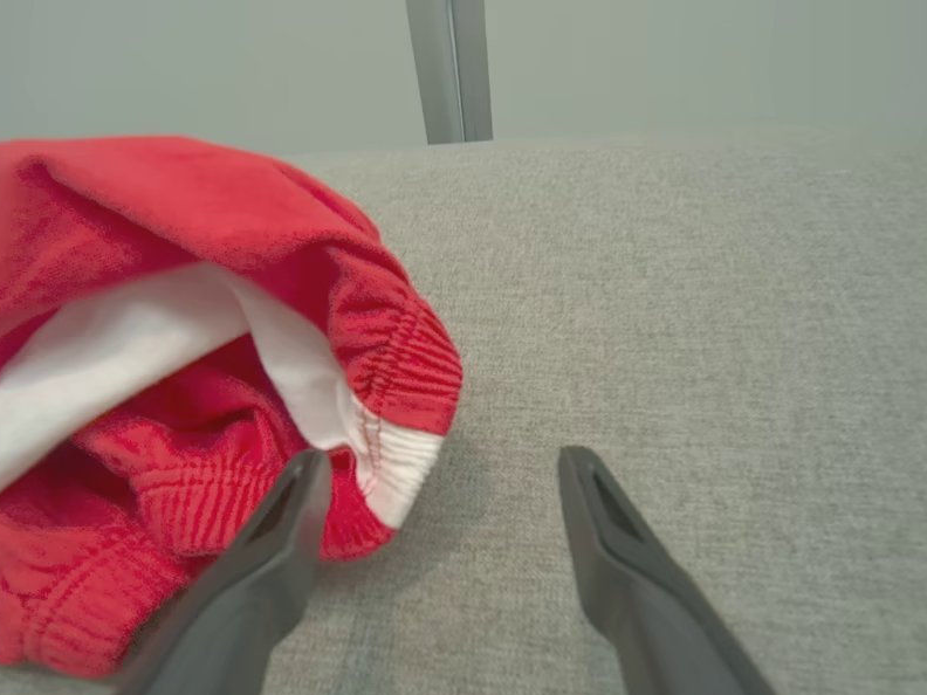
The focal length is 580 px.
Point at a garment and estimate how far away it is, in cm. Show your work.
Location: (4, 396)
Endpoints: (64, 142), (69, 672)
Span in pixels = sqrt((69 - 64)^2 + (672 - 142)^2) = 530 px
Actual span: about 10.1 cm
Distance from the camera = focal length * actual span / span in pixels = 580 * 10.1 / 530 = 11.1 cm
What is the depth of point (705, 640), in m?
0.068
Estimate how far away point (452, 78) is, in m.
0.561
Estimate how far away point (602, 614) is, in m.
0.086
